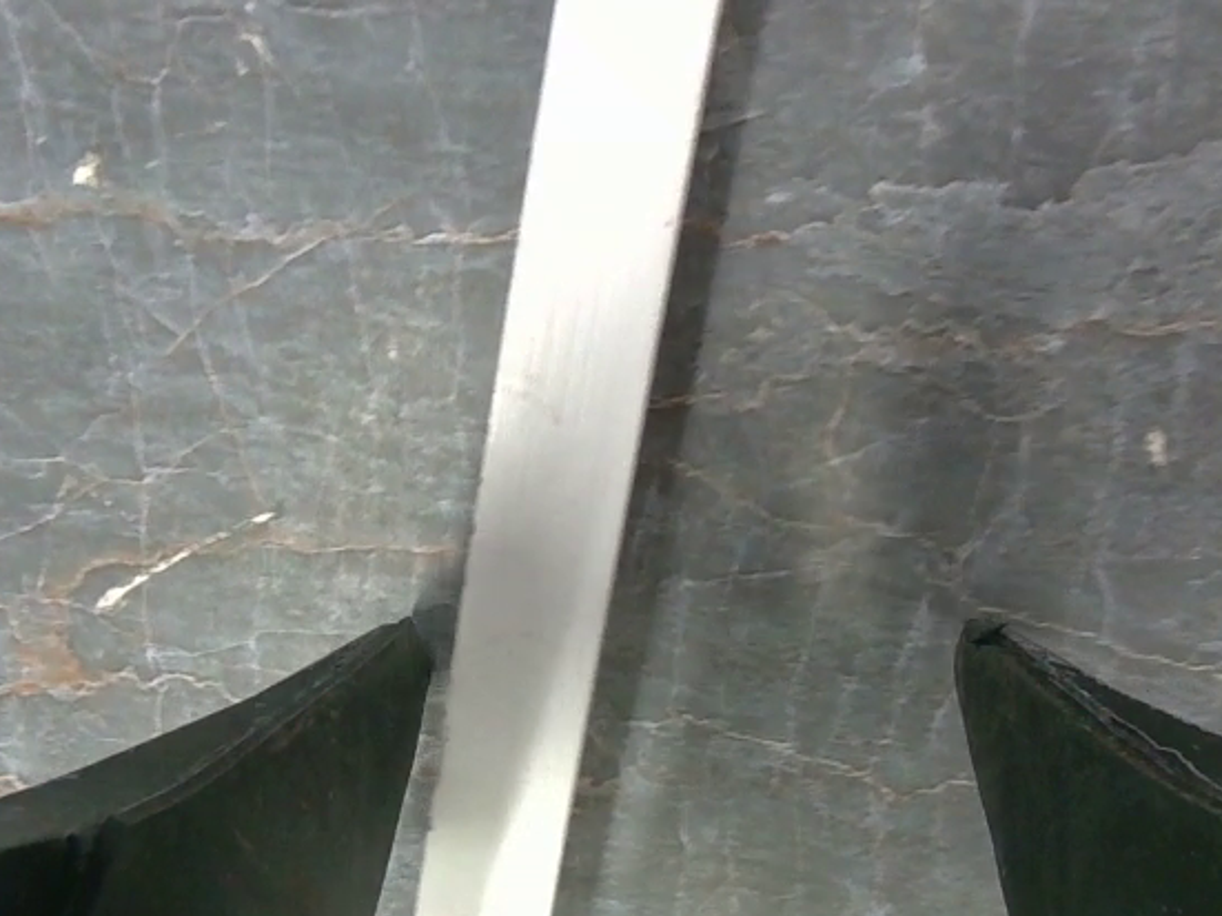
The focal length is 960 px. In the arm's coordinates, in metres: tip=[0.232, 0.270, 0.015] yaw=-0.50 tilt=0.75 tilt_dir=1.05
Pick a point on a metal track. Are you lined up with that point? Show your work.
Metal track: at (628, 49)
Going straight down, the gripper lands at: (687, 633)
Gap right in the picture ≈ -0.008 m
Gap up in the picture ≈ 0.088 m
Picture right, in the arm's axes = (cos(yaw), sin(yaw)) = (cos(-0.50), sin(-0.50)) = (0.878, -0.479)
Picture up, in the arm's axes = (-sin(yaw), cos(yaw)) = (0.479, 0.878)
Move = gap right · picture right + gap up · picture up = -0.008 · (0.878, -0.479) + 0.088 · (0.479, 0.878) = (0.035, 0.081) m
Target = tip + move = (0.232, 0.270) + (0.035, 0.081) = (0.267, 0.351) m
Distance to move = √(0.035² + 0.081²) = 0.088 m
Lined up (within 0.02 m)? 0.088 ≥ 0.02, so no
